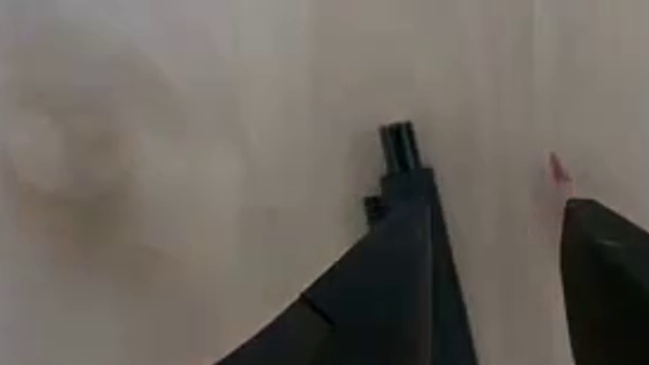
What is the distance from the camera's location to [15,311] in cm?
14.8

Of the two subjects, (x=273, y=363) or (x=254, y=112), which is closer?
(x=273, y=363)

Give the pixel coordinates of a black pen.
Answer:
(444, 340)

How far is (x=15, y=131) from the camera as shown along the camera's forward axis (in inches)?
5.69

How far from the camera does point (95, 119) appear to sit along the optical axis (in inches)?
5.68

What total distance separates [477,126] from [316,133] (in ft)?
0.10

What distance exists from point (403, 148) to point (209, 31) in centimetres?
4.2

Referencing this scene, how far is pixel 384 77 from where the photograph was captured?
0.14 m

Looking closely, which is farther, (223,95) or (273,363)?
(223,95)

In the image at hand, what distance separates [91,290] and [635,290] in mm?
104

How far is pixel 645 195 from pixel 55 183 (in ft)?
0.37

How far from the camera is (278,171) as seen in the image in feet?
0.48

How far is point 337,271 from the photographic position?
0.08 m

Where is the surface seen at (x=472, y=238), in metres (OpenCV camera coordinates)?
(0.029, 0.011, 0.147)

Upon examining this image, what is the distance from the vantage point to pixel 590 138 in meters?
0.14

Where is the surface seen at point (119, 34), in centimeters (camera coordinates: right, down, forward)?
(-3.7, -2.7, 14.3)

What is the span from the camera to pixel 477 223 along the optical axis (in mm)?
147
